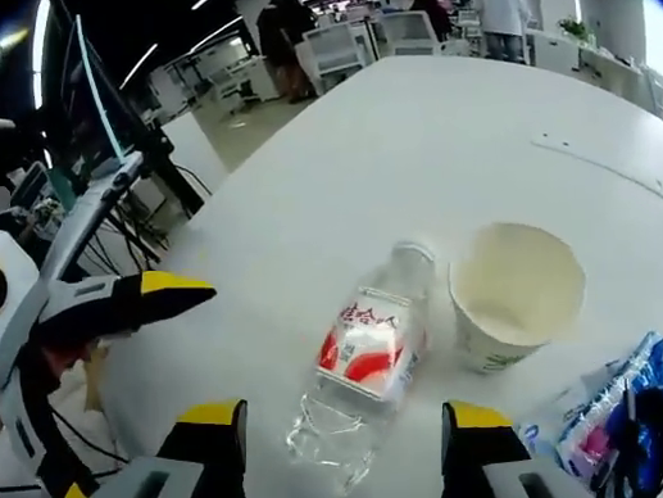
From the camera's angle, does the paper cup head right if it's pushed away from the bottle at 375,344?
Yes.
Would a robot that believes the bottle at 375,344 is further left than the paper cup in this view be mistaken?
No.
